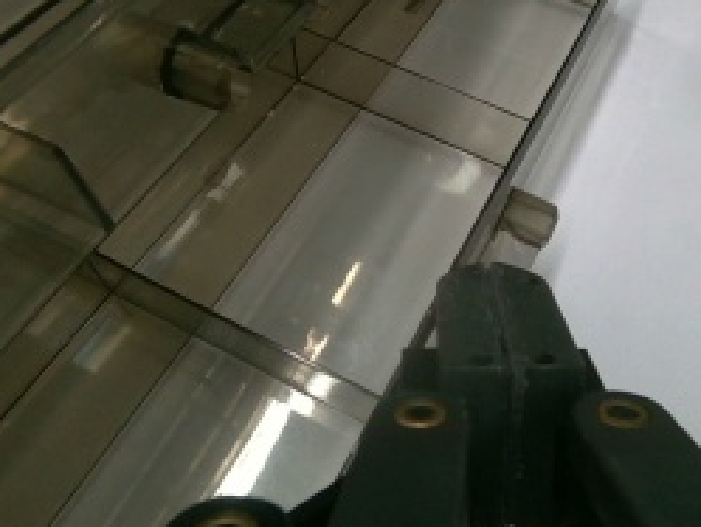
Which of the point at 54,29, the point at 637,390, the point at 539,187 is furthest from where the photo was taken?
the point at 539,187

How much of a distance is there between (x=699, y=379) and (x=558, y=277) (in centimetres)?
3.6

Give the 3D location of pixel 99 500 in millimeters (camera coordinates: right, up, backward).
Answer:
(-43, -42, -112)

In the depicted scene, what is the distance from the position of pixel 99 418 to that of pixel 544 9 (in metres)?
0.16

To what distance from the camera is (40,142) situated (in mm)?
80

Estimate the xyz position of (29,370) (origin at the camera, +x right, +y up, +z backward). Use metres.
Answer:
(-0.061, -0.021, -0.125)

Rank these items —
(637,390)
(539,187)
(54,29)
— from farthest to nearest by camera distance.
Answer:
(539,187) → (637,390) → (54,29)

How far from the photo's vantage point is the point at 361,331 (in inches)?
5.03

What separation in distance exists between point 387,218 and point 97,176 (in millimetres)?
68

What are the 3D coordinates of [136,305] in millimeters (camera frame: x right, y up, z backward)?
(-43, -9, -131)

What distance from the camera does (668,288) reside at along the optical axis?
131 millimetres

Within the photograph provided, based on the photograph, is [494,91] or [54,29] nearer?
[54,29]

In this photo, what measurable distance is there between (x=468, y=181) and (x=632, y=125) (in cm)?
5.1

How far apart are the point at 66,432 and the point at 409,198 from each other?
0.09 meters

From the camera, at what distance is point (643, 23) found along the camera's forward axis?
0.18 meters

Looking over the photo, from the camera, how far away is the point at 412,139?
0.15 metres

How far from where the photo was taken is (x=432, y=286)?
0.13 metres

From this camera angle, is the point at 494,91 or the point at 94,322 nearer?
the point at 94,322

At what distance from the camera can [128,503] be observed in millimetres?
111

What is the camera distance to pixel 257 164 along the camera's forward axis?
151mm

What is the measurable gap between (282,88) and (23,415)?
0.314ft

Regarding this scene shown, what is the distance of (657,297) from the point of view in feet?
0.43

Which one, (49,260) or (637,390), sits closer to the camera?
(49,260)
